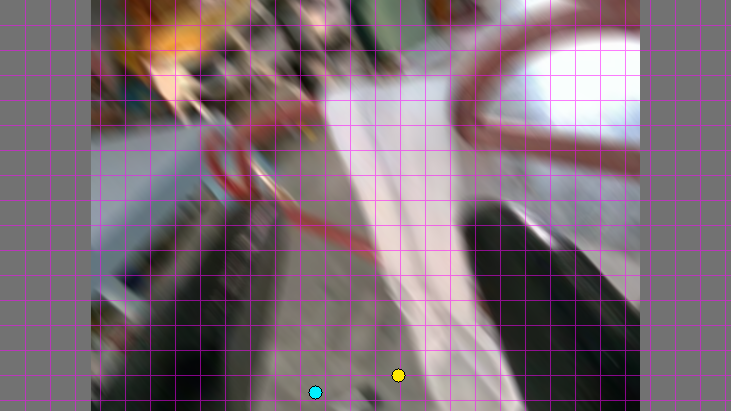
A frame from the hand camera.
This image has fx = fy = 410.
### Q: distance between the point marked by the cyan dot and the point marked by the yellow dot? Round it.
21 cm.

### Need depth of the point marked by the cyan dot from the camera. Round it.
97 cm.

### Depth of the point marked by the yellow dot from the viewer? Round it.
91 cm.

